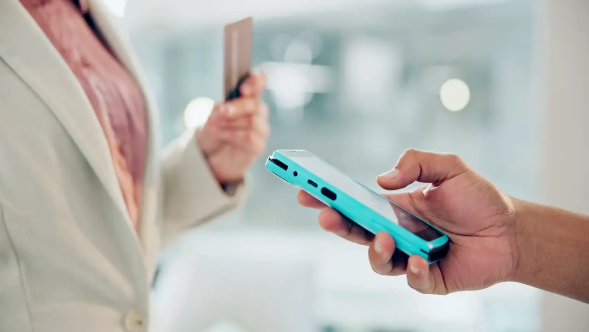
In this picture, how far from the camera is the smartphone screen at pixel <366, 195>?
47.4 cm
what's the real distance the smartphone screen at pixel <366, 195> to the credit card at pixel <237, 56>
19.9 cm
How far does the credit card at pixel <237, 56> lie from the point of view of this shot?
58.2 cm
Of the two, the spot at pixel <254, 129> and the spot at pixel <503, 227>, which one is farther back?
The spot at pixel <254, 129>
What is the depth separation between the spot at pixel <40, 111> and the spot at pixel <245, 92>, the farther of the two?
15.2 cm
